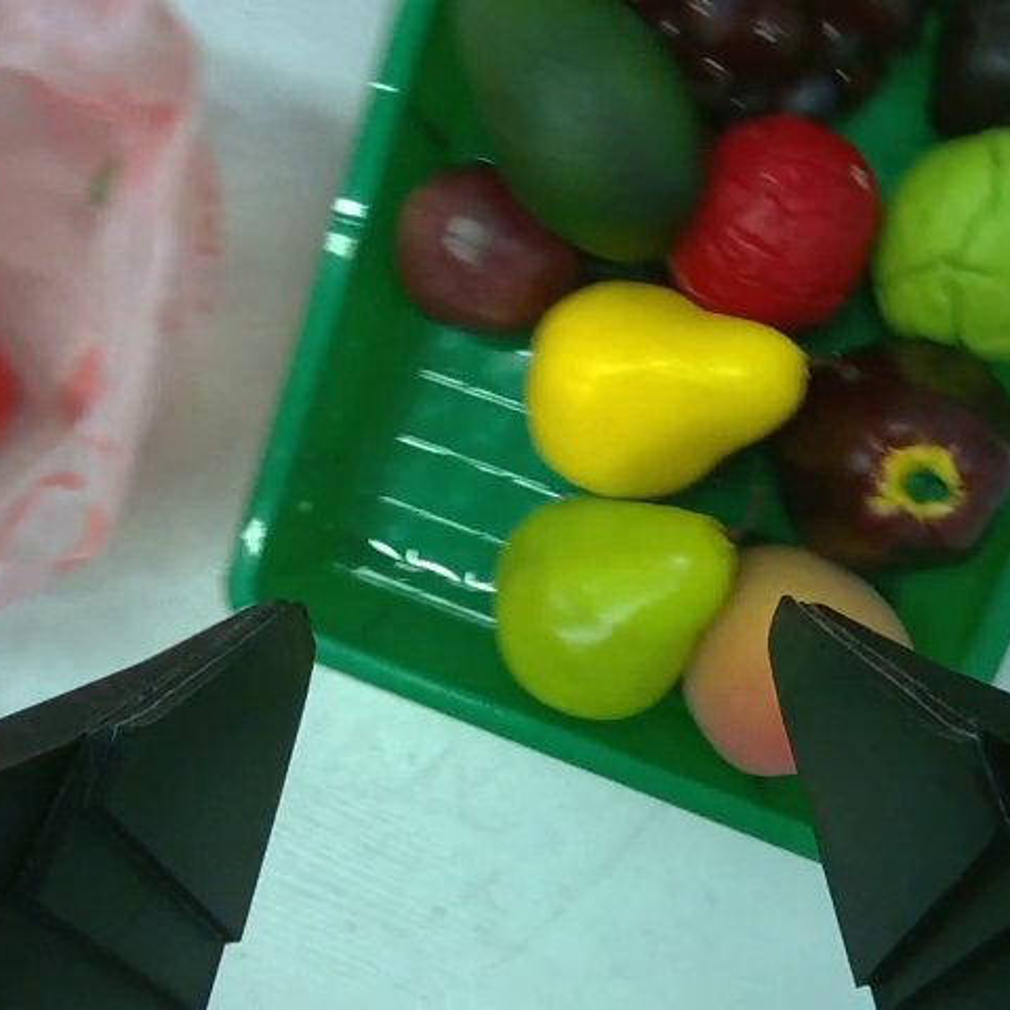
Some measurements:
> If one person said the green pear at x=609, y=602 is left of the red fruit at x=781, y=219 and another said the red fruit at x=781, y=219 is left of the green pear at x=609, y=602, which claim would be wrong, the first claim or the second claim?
the second claim
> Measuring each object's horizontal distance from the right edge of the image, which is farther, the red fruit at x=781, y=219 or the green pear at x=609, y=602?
the green pear
